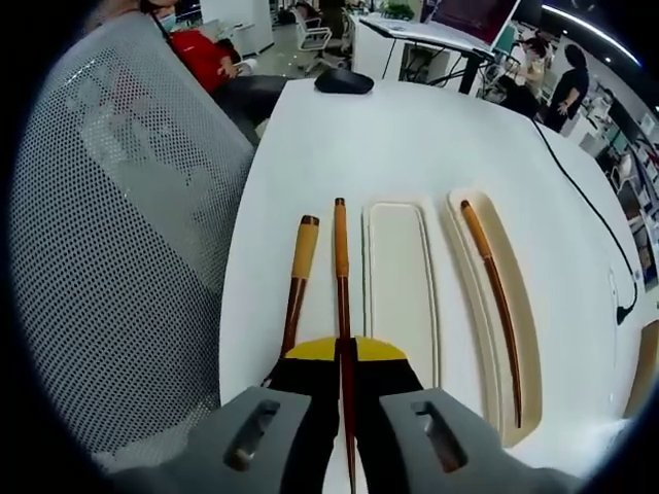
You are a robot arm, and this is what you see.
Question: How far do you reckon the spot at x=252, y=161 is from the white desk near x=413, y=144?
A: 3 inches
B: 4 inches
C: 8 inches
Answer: C

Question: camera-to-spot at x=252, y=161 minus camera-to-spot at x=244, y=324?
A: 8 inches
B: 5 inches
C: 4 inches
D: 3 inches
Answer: C

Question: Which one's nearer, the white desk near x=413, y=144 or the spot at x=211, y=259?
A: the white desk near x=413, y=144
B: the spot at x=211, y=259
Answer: B

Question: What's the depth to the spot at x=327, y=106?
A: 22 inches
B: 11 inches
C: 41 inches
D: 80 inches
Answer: B

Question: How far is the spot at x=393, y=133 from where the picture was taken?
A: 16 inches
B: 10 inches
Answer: B

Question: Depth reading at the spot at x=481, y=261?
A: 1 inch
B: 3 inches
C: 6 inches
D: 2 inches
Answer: C

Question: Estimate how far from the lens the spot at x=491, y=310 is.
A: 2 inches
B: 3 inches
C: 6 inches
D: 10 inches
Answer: C

